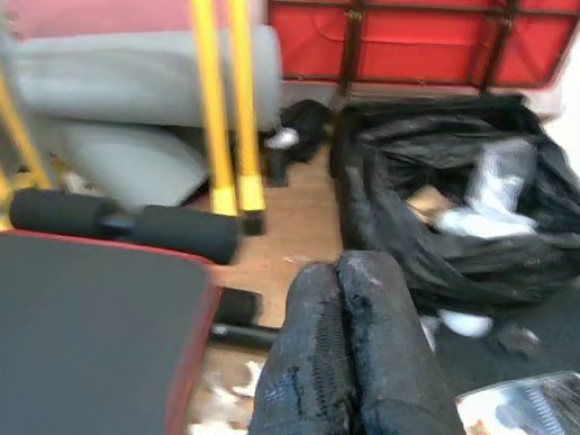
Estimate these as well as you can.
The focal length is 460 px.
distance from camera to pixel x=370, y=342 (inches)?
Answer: 2.7 in.
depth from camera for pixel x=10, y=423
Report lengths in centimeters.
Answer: I'd say 34.5 cm.
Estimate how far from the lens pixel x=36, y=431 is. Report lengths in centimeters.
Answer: Approximately 34.1 cm.
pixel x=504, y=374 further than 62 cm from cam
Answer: Yes.
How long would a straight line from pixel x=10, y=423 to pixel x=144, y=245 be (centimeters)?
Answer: Straight line: 19.4 cm.
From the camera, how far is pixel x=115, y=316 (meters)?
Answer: Looks like 0.409 m.
